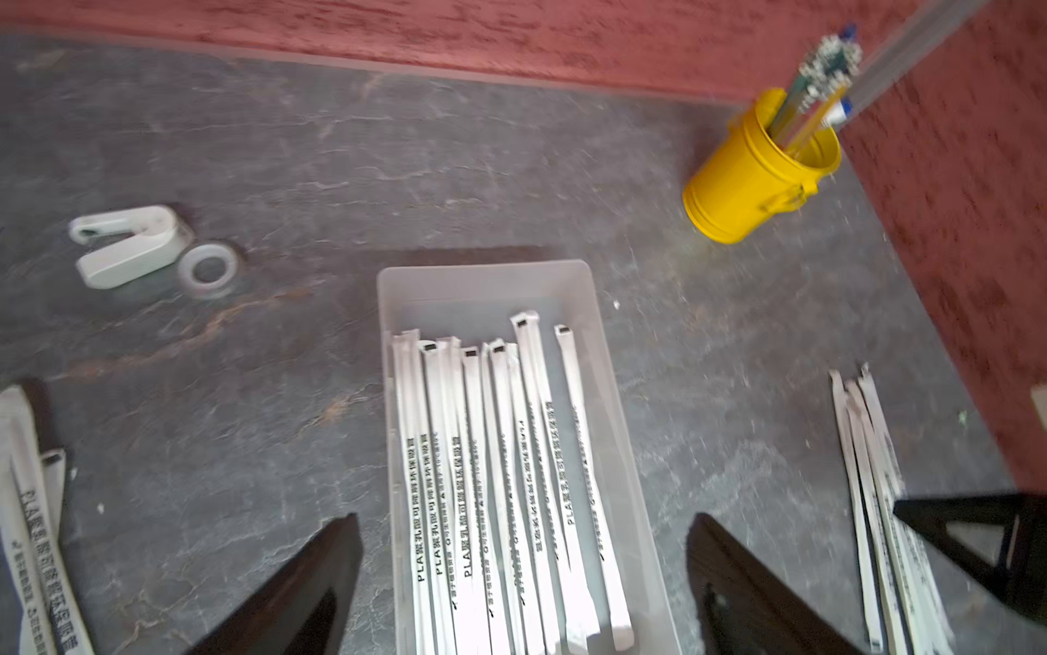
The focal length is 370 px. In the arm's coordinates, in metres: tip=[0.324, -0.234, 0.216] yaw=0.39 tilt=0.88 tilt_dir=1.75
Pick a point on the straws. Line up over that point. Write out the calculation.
Straws: pixel (494, 454)
Where the gripper would land: (456, 500)
Gap right in the image ≈ 0.029 m
Gap up in the image ≈ 0.030 m
Image right, in the arm's axes = (cos(yaw), sin(yaw)) = (cos(0.39), sin(0.39)) = (0.925, 0.380)
Image up, in the arm's axes = (-sin(yaw), cos(yaw)) = (-0.380, 0.925)
Move = gap right × image right + gap up × image up = 0.029 × (0.925, 0.380) + 0.030 × (-0.380, 0.925) = (0.015, 0.039) m
Target = tip + move = (0.324, -0.234) + (0.015, 0.039) = (0.339, -0.195) m
Distance to move = √(0.015² + 0.039²) = 0.042 m
Lined up before the move (within 0.02 m)? 0.042 ≥ 0.02, so no
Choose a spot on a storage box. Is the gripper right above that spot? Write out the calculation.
Storage box: pixel (487, 290)
Where the gripper would land: (456, 500)
Gap right in the image ≈ 0.018 m
Gap up in the image ≈ 0.162 m
Image right, in the arm's axes = (cos(yaw), sin(yaw)) = (cos(0.39), sin(0.39)) = (0.925, 0.380)
Image up, in the arm's axes = (-sin(yaw), cos(yaw)) = (-0.380, 0.925)
Move = gap right × image right + gap up × image up = 0.018 × (0.925, 0.380) + 0.162 × (-0.380, 0.925) = (-0.045, 0.157) m
Target = tip + move = (0.324, -0.234) + (-0.045, 0.157) = (0.279, -0.077) m
Distance to move = √((-0.045)² + 0.157²) = 0.163 m
Lined up (within 0.02 m)? 0.163 ≥ 0.02, so no
